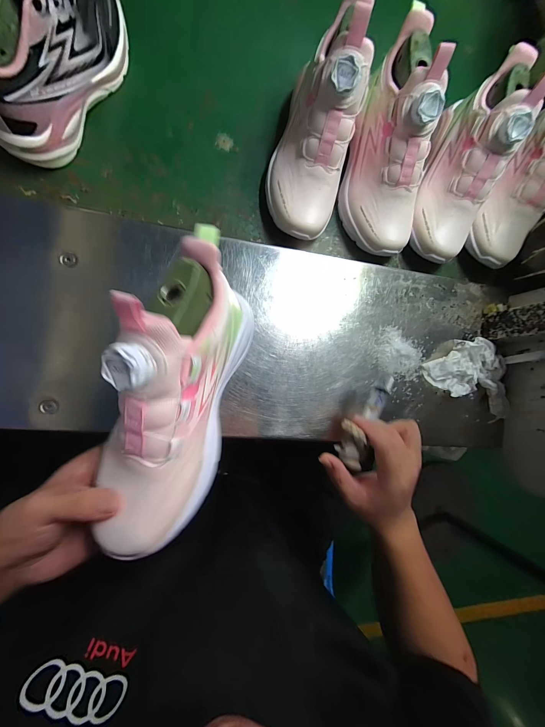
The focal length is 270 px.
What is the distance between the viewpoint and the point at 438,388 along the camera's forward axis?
0.374 metres

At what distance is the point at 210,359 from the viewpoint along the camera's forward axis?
214 millimetres

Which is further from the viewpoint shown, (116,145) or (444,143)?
(444,143)

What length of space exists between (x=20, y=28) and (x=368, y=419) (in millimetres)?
467

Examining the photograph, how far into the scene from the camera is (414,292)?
371 millimetres

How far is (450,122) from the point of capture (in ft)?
1.200

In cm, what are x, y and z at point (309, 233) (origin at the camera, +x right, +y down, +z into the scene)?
(4.7, -16.4, 34.5)

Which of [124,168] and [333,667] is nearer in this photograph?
[333,667]

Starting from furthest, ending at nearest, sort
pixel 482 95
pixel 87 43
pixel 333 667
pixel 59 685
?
1. pixel 482 95
2. pixel 87 43
3. pixel 333 667
4. pixel 59 685

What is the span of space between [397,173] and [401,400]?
0.909 ft

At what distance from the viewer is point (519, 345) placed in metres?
0.376

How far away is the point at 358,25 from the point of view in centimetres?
24.7

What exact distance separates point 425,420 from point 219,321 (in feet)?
1.031

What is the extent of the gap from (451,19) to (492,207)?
382 millimetres

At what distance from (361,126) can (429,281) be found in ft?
0.707

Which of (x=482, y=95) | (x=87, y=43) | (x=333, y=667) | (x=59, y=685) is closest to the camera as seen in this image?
(x=59, y=685)

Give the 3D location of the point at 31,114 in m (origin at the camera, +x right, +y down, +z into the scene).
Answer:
(-0.234, -0.242, 0.265)

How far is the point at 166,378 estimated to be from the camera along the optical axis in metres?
0.177

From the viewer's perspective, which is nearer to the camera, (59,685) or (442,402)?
(59,685)

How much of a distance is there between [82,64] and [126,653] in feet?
1.717

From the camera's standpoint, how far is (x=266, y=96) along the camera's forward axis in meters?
0.366

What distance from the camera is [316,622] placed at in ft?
0.797

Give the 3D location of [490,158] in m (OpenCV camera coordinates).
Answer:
(0.255, -0.239, 0.320)
